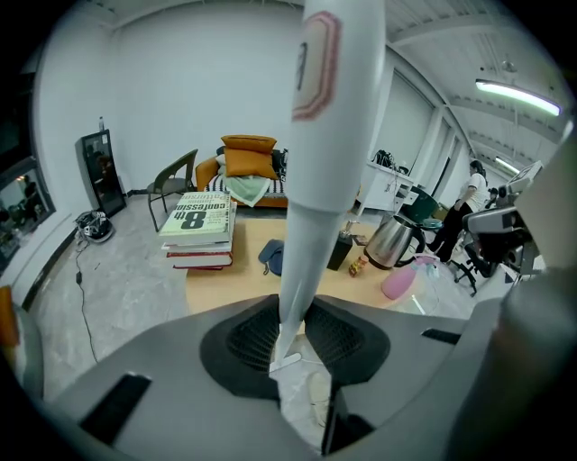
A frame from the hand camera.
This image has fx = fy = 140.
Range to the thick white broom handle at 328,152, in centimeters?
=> The depth is 4.2 centimeters.
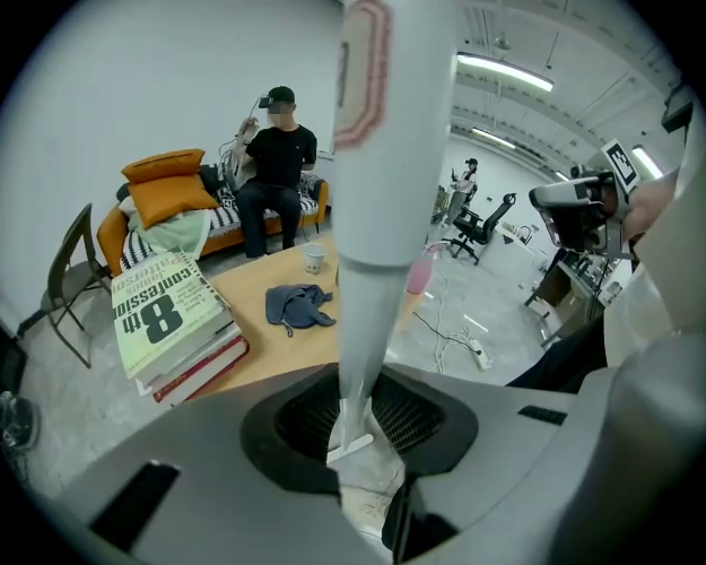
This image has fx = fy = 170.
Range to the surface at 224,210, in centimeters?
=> The depth is 93.9 centimeters.
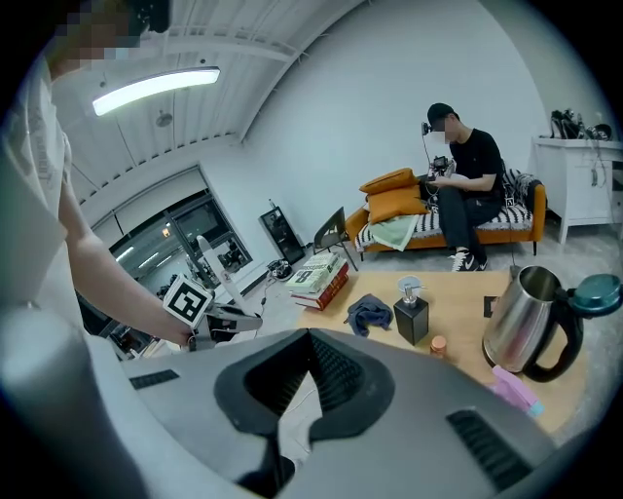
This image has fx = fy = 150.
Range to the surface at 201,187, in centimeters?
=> The depth is 220.3 centimeters.
